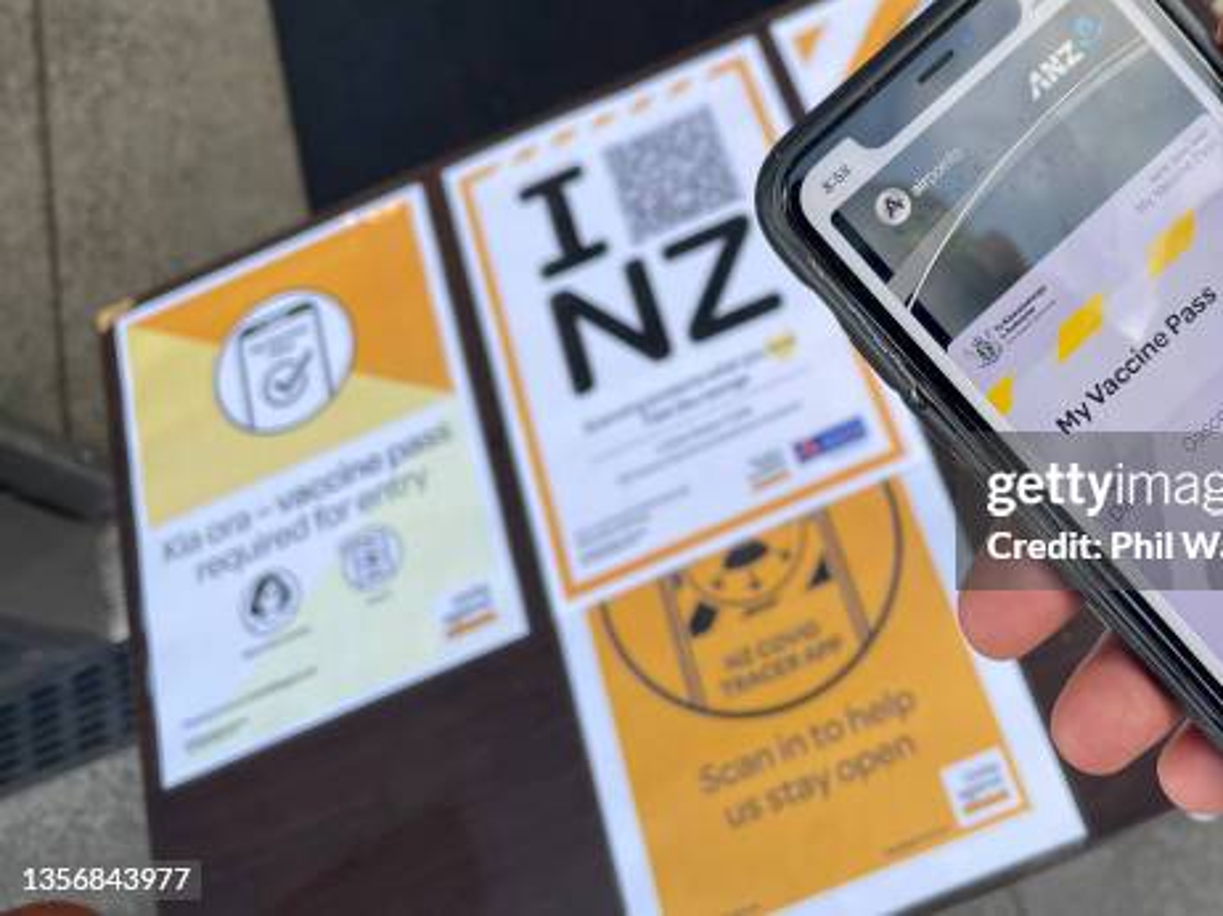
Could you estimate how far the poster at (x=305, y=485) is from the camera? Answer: Roughly 86.6 centimeters
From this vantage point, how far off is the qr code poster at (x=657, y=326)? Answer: Roughly 85.5 centimeters
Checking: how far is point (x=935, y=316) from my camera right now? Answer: Roughly 61.9 centimeters
